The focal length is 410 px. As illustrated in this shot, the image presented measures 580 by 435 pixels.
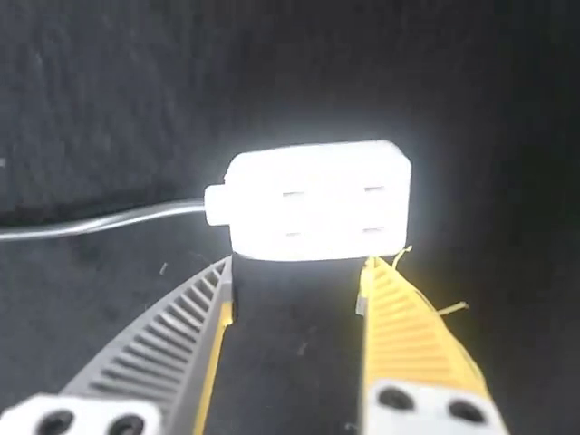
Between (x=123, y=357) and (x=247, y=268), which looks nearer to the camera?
(x=123, y=357)

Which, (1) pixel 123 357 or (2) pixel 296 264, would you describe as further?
(2) pixel 296 264

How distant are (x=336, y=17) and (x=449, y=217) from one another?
7.3cm

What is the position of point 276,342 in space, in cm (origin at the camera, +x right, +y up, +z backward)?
(-0.1, -4.9, -15.5)

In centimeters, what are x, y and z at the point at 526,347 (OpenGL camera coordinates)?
(9.4, -5.2, -15.7)

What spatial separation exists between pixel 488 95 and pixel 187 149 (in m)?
0.09

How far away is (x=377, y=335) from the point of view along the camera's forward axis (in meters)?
0.09

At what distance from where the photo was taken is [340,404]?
16.6 cm

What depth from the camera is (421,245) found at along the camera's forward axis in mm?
141

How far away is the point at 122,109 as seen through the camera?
12.3 cm

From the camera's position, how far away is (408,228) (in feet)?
0.46

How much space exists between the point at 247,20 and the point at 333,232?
0.06 meters

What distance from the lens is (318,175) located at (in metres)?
0.11

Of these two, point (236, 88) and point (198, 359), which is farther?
point (236, 88)

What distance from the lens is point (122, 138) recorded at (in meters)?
0.13

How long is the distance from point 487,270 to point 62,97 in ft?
0.49

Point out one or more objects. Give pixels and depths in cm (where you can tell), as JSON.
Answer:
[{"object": "white socket block", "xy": [317, 200], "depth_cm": 11.1}, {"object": "pale cord", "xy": [101, 220]}]

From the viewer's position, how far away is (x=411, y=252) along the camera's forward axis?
142mm
